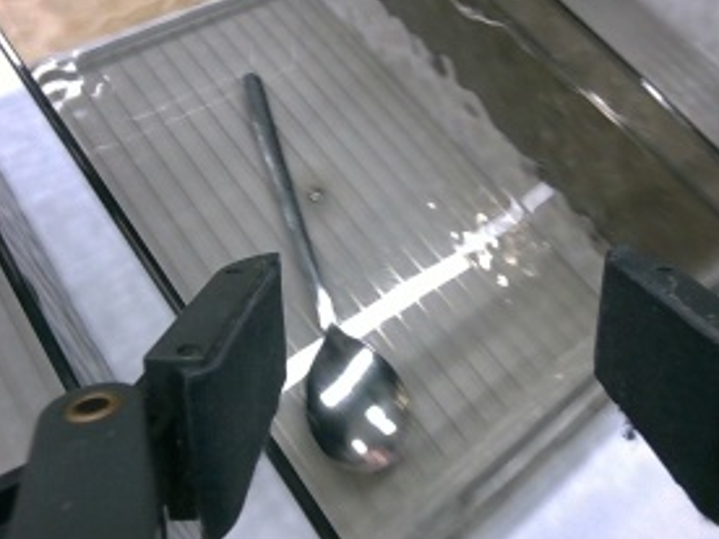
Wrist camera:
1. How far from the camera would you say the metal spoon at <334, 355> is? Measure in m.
0.211 m from the camera.
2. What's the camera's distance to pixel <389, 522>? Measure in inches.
It's 7.7 in away.
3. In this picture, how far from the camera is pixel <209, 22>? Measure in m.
The camera is 0.292 m from pixel <209, 22>.
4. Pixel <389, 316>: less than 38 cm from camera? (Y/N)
Y
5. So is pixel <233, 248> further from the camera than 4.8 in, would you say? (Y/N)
Y
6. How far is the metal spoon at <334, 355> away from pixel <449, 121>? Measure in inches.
About 5.3 in.
